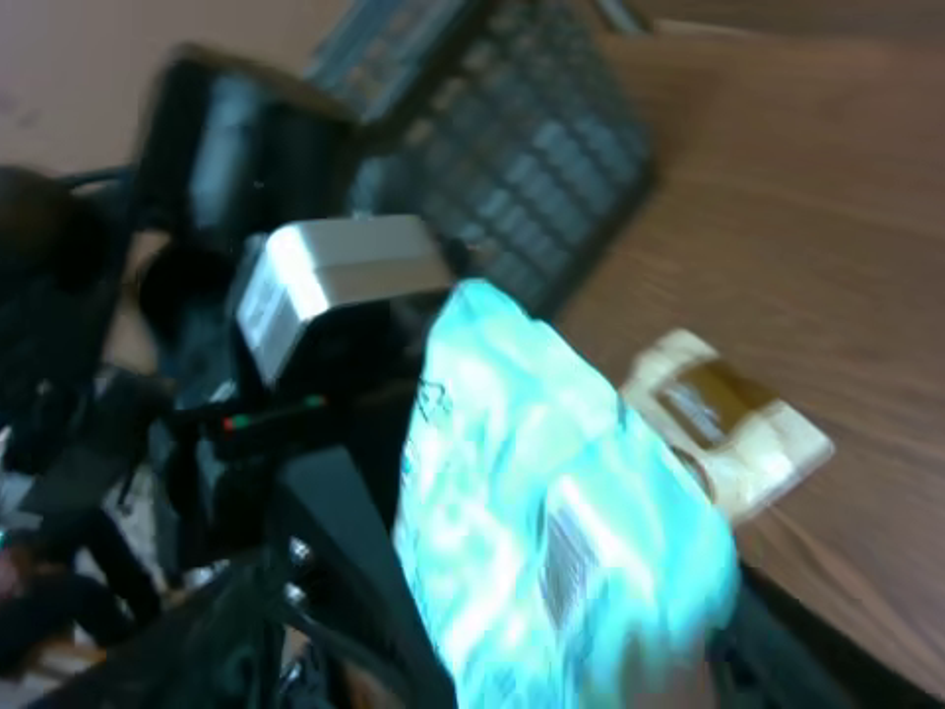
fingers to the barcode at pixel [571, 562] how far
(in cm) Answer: Around 1.0 centimeters
